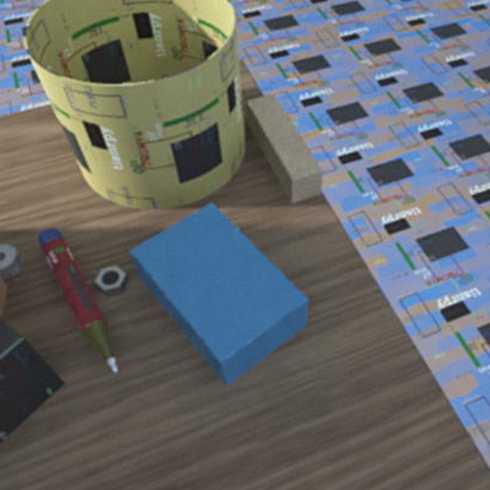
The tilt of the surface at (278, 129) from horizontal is 0°.
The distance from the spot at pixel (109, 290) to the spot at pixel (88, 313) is 0.9in.
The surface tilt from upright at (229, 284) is 90°.
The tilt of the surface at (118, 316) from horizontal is 0°.
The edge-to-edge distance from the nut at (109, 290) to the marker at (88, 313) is 0.2in.
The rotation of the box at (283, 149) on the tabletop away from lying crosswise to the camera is 70°.
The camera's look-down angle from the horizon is 53°.
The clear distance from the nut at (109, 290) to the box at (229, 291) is 0.3in.
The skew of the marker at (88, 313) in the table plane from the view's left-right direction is 59°.
